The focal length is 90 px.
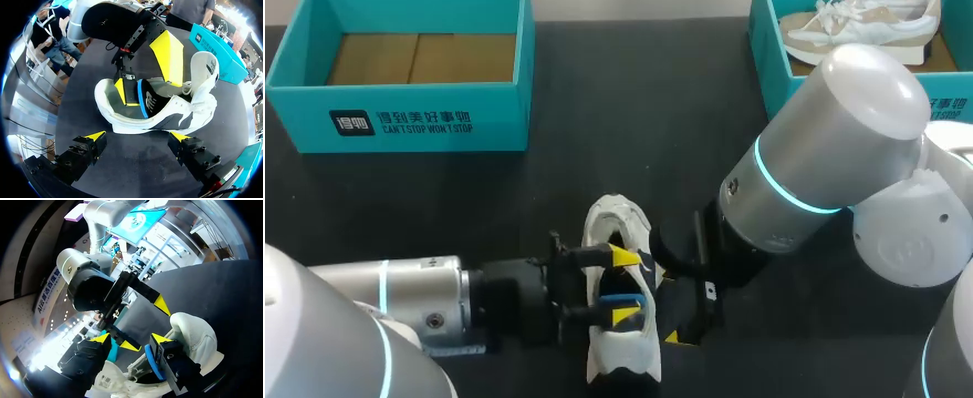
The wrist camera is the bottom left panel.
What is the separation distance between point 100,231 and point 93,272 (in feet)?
1.25

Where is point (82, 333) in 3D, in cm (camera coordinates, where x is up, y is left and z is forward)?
(-219.3, 324.8, 487.3)

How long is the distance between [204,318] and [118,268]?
19.829 ft

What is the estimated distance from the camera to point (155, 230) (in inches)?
96.58

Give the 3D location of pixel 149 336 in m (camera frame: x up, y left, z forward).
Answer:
(-0.142, -0.073, 0.321)

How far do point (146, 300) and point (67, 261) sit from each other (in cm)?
55.7

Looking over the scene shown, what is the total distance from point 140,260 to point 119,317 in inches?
100.18

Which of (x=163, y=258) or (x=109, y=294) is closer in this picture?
(x=109, y=294)

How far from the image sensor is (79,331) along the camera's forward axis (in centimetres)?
496.7

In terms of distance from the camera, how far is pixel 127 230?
110.9 cm

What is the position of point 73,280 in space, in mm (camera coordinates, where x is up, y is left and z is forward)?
(28, 82, 102)

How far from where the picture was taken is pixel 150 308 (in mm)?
475

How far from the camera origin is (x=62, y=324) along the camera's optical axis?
4.81 m

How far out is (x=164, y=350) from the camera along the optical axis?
67 mm

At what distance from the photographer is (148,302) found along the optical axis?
1.876 ft

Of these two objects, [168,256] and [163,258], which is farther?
[163,258]

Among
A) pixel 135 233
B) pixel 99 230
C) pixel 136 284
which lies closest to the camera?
pixel 136 284

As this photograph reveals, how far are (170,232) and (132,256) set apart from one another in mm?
1606

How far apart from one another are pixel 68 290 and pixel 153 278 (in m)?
0.86

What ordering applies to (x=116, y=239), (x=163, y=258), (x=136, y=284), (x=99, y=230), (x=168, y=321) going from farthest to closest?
1. (x=116, y=239)
2. (x=163, y=258)
3. (x=99, y=230)
4. (x=168, y=321)
5. (x=136, y=284)

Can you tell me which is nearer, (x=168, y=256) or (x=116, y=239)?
(x=168, y=256)

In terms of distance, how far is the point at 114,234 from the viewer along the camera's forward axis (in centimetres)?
115.8

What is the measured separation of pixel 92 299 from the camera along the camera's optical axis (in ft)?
0.45
